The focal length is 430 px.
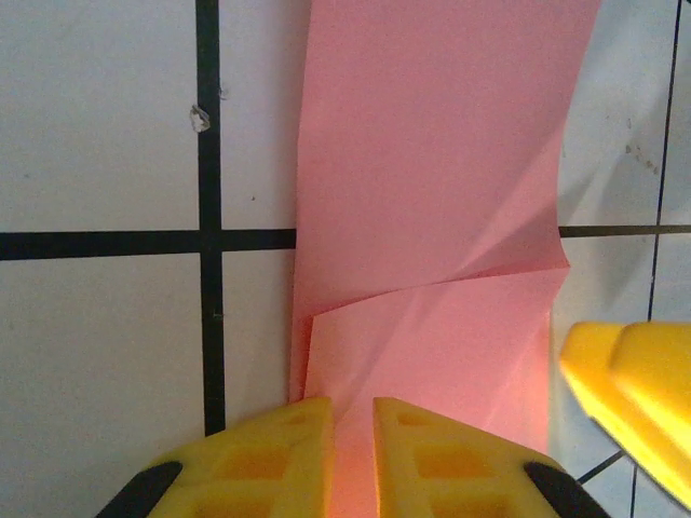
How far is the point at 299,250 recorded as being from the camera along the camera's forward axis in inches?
3.41

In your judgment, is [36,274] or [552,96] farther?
[552,96]

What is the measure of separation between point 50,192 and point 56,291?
0.049 ft

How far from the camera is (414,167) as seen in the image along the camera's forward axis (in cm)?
10.2

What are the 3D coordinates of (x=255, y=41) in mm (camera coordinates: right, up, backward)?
(-16, 40, -77)

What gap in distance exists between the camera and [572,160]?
5.62 inches

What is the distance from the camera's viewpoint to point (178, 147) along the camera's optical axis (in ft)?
0.235

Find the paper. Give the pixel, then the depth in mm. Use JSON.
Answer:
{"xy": [444, 193], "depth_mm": 109}

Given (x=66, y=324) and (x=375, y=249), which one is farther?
(x=375, y=249)

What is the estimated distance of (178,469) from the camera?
62 millimetres

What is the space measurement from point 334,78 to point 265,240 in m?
0.036

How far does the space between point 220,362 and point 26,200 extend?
0.133ft

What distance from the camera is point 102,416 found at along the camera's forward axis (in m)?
0.069

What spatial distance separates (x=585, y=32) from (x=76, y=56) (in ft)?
0.491

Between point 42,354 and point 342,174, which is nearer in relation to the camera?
point 42,354

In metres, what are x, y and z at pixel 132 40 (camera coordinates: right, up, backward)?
(-0.033, 0.035, -0.066)

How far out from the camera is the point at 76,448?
6.7 cm

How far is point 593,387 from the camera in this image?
0.126 meters
